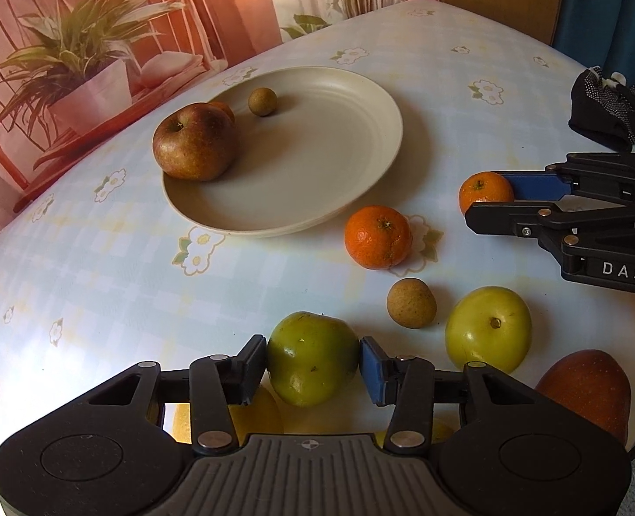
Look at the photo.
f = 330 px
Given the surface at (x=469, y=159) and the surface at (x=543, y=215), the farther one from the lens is the surface at (x=469, y=159).
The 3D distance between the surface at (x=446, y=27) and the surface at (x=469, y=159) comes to 28.1 centimeters.
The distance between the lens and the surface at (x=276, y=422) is 13.3 centimeters.
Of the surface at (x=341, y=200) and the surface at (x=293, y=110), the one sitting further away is the surface at (x=293, y=110).
